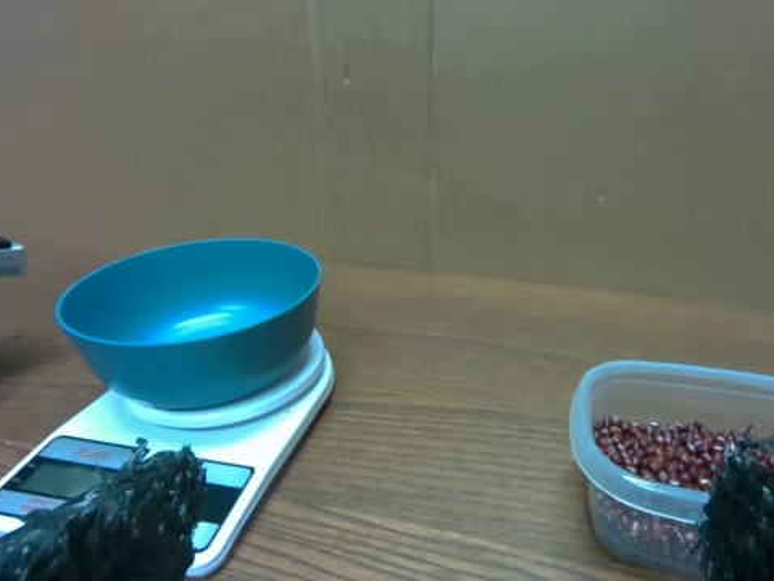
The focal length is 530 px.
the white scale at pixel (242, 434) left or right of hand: left
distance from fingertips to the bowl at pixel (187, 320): 0.398m
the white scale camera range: 0.341m
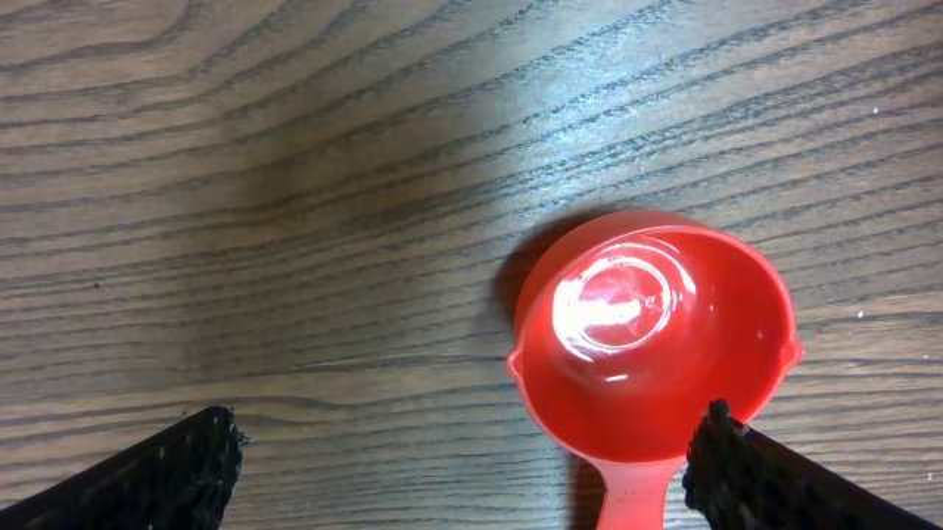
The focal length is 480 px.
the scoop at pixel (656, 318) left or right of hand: right
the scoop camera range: 0.137m
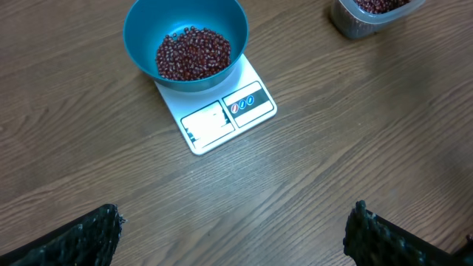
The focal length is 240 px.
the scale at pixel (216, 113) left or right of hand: left
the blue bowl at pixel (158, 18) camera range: 0.367m
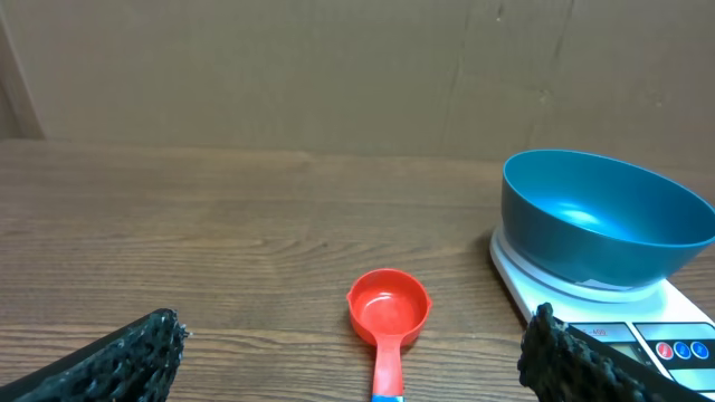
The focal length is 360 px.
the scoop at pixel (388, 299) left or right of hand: right
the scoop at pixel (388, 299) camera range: 0.312m
